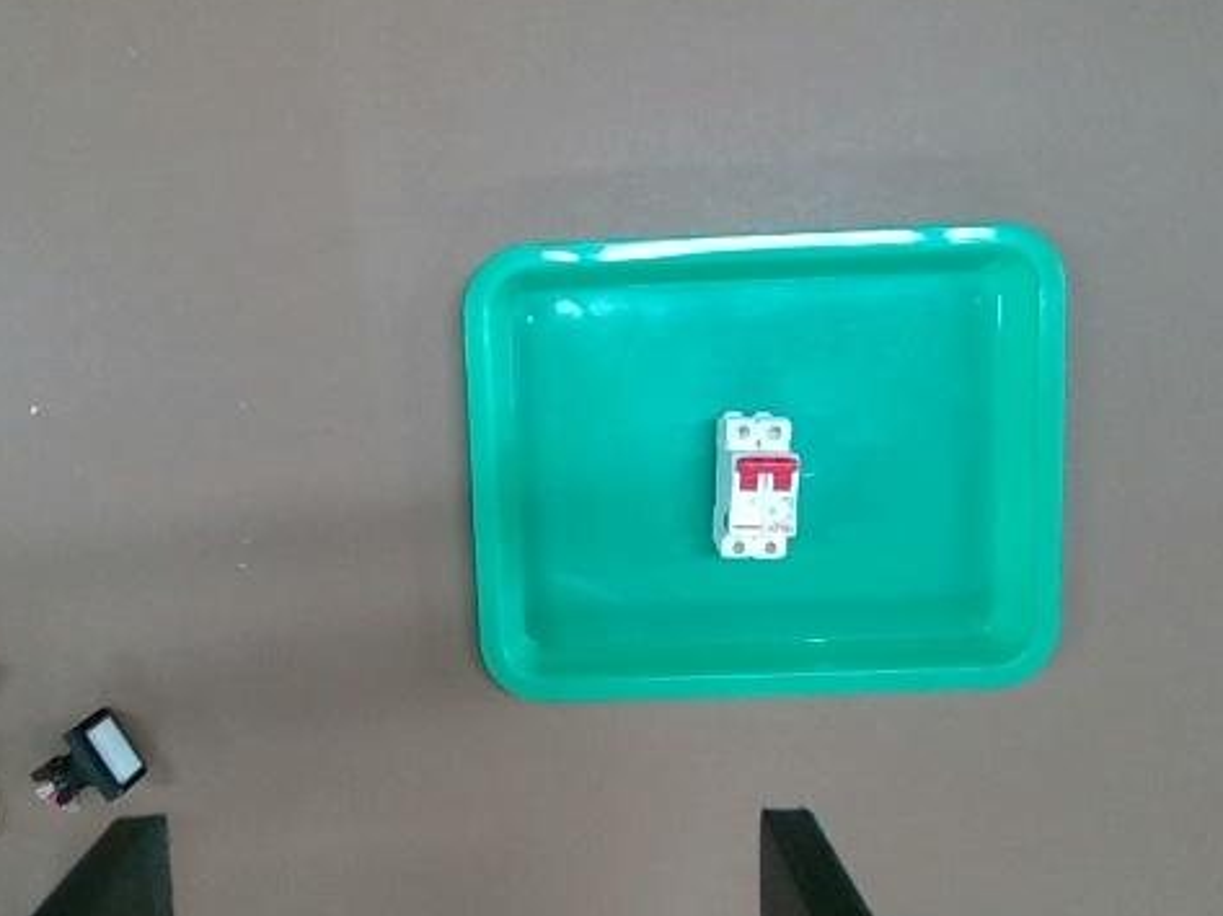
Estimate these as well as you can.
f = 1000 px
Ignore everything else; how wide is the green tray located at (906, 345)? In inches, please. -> 13.1
